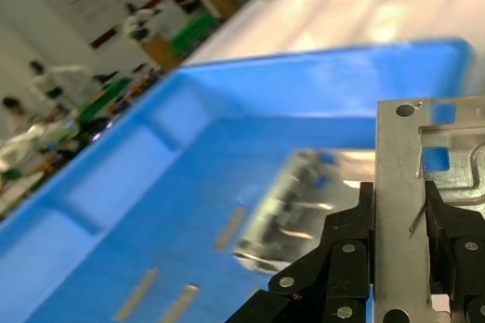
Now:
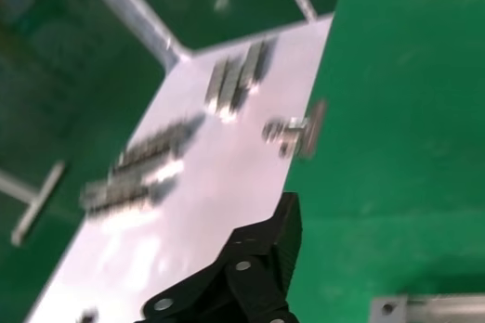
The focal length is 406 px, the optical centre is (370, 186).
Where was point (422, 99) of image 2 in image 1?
out of view
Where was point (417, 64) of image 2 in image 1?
out of view
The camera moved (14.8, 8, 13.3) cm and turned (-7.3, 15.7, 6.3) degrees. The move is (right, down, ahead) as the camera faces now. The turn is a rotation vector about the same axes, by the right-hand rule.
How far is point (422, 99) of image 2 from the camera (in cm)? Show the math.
Match in image 1: out of view, so can't triangulate
Estimated depth ~ 41.5 cm
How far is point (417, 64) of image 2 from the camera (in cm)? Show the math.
Match in image 1: out of view, so can't triangulate
Estimated depth ~ 44.8 cm
